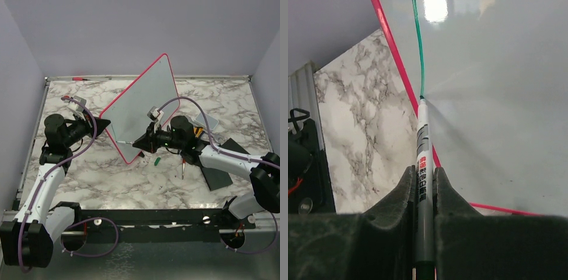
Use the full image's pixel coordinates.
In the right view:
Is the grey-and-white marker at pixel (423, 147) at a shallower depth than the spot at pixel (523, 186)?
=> Yes.
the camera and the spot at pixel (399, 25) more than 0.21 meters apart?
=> No.
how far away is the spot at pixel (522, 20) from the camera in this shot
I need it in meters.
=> 0.128
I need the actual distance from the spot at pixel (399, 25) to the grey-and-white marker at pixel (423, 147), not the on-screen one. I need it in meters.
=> 0.083
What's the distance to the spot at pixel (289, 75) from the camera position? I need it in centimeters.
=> 61.9
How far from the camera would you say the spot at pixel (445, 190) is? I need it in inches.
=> 4.1
